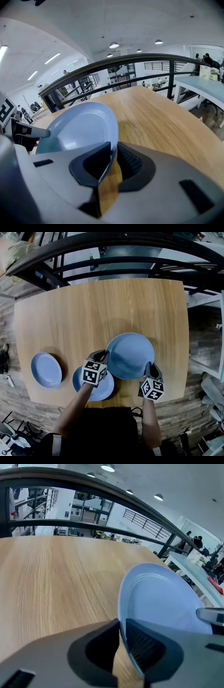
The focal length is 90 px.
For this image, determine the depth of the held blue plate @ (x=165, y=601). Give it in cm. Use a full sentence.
In camera coordinates, the held blue plate @ (x=165, y=601) has a depth of 16.8 centimetres.
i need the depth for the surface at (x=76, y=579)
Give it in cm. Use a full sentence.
From the viewpoint of this photo, the surface at (x=76, y=579) is 21.2 centimetres away.
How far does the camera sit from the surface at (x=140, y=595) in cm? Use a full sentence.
From the viewpoint of this photo, the surface at (x=140, y=595) is 15.4 centimetres away.
